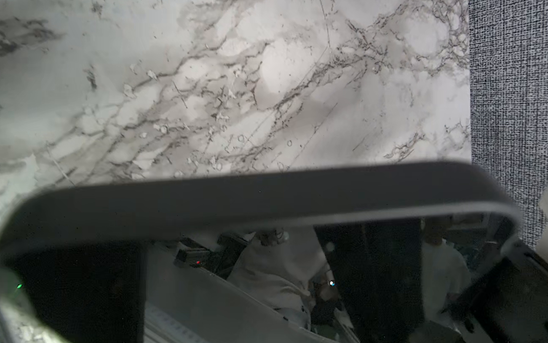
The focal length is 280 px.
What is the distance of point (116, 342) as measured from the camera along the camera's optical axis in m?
0.072

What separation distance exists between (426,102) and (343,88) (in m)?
0.178

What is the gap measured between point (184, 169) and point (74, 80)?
88 millimetres

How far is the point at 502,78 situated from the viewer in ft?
1.690

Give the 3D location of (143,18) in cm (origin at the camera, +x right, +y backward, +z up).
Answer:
(-8.7, -17.6, 9.5)

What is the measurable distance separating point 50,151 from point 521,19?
25.73 inches

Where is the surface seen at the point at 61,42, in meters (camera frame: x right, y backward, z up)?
(-0.124, -0.152, 0.070)

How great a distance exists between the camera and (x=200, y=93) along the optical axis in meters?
0.208

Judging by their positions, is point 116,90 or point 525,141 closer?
point 116,90

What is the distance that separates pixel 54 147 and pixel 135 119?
0.160 ft

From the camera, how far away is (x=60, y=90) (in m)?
0.155

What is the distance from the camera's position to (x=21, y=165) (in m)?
0.150

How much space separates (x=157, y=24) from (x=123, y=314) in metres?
0.172

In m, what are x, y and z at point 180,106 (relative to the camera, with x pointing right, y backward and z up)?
(-0.069, -0.200, 0.045)

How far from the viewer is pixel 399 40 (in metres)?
0.351

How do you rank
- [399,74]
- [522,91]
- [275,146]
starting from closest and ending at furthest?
1. [275,146]
2. [399,74]
3. [522,91]

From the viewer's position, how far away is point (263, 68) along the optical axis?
0.780 feet

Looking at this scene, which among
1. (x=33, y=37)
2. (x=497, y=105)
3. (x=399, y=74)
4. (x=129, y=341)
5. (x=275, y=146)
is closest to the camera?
(x=129, y=341)

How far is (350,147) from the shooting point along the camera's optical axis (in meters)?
0.322

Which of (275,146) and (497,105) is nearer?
(275,146)

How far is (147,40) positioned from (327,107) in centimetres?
18.1

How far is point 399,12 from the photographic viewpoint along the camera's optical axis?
34.3 cm

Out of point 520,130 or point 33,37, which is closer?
point 33,37
